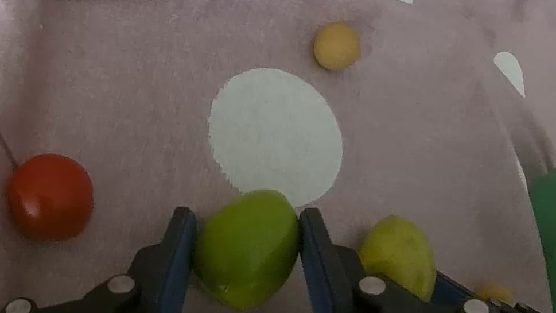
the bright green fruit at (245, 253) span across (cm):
3.9
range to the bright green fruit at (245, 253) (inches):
4.0
